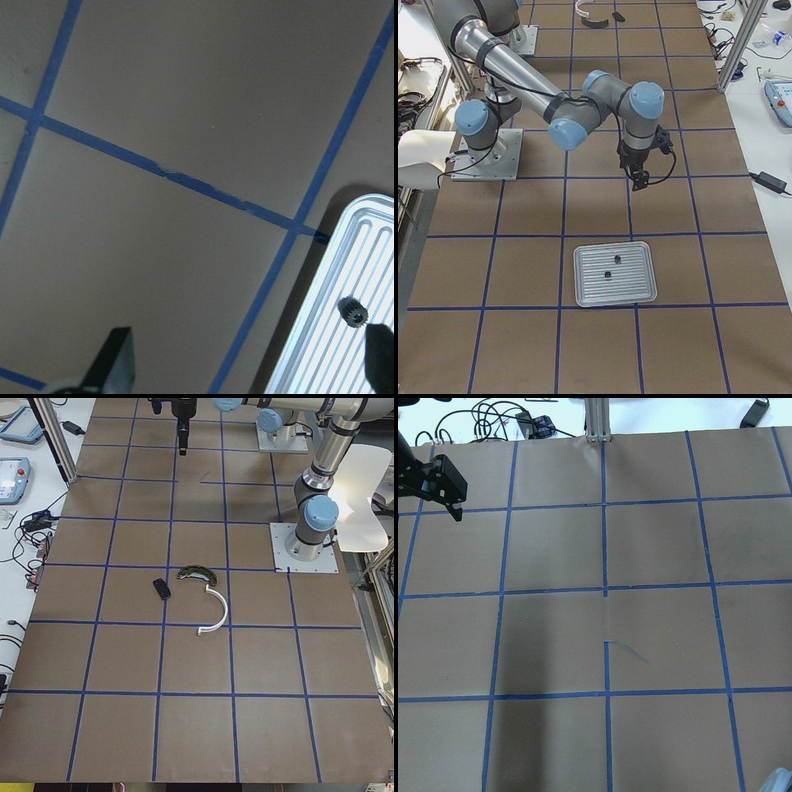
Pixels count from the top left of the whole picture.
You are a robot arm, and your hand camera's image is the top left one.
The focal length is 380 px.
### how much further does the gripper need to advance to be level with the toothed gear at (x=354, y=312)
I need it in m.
0.181 meters

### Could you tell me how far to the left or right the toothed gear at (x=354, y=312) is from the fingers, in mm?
112 millimeters to the right

